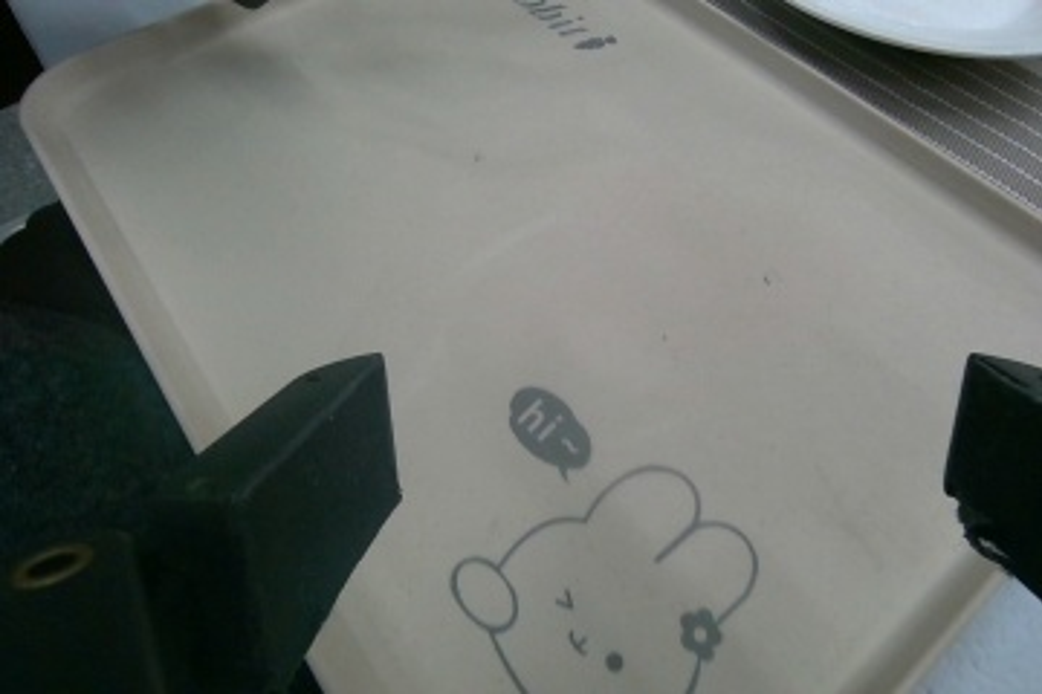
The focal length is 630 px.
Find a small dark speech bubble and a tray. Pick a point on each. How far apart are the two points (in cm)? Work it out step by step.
Small dark speech bubble: pixel (548, 426), depth ≈ 19.6 cm
Tray: pixel (675, 281), depth ≈ 22.4 cm
Offset in the image plane ≈ 6.4 cm
Depth offset = 22.4 - 19.6 = 2.8 cm
Distance = √(offset in the image plane² + depth offset²) = √(6.4² + 2.8²) = 7.0 cm
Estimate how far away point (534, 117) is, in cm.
26.6
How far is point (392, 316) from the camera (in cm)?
21.6
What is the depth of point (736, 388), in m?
0.203
